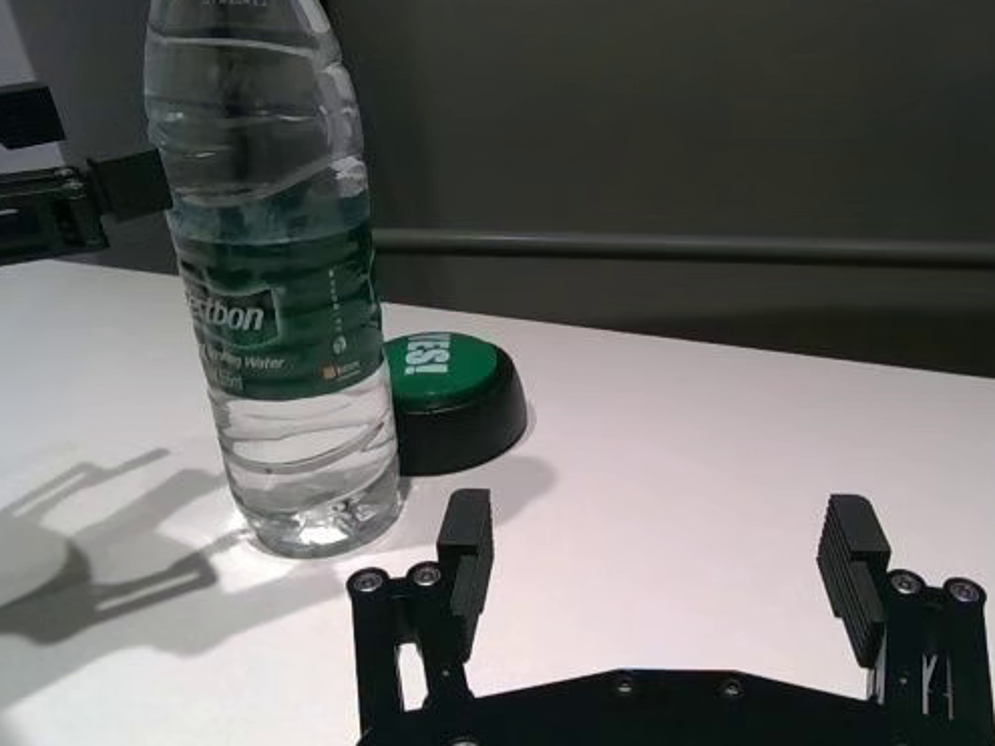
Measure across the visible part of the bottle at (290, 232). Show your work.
Actual span ≈ 6.1 cm
Edge pixels: (177, 257), (371, 215)
Apparent span = √((371 - 177)² + (257 - 215)²) = 198 px
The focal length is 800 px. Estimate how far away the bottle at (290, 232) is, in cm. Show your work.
Distance = focal length × actual span / apparent span = 800 × 6.1 / 198 = 24.6 cm
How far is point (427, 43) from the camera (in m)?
0.842
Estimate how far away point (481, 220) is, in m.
0.938
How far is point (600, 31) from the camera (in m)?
0.813
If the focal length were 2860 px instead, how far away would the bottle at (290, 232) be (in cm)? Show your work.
Distance = focal length × actual span / apparent span = 2860 × 6.1 / 198 = 88.1 cm
